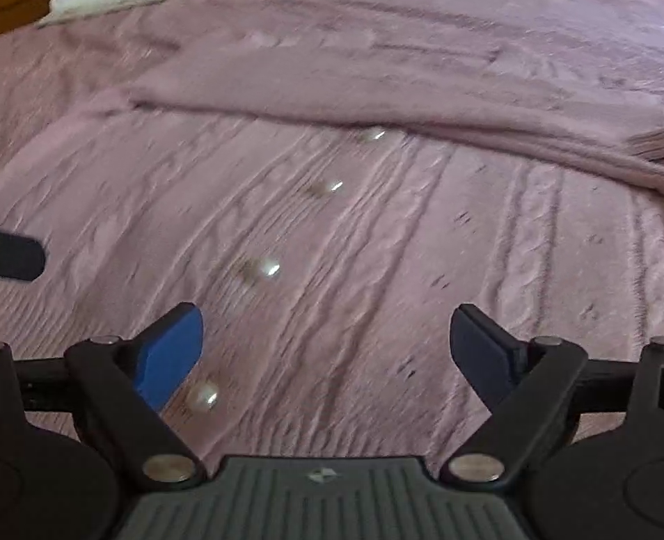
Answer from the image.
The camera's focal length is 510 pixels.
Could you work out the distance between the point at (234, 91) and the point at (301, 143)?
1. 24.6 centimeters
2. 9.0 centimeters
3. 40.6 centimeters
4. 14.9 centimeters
2
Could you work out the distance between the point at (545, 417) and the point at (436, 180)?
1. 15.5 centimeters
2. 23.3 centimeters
2
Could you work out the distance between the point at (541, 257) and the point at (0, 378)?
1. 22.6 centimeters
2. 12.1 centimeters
1
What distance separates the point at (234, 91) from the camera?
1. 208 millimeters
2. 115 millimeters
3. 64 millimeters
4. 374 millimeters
4
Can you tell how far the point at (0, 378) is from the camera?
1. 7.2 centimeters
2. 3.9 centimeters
1
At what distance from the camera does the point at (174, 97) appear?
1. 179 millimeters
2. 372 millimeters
2
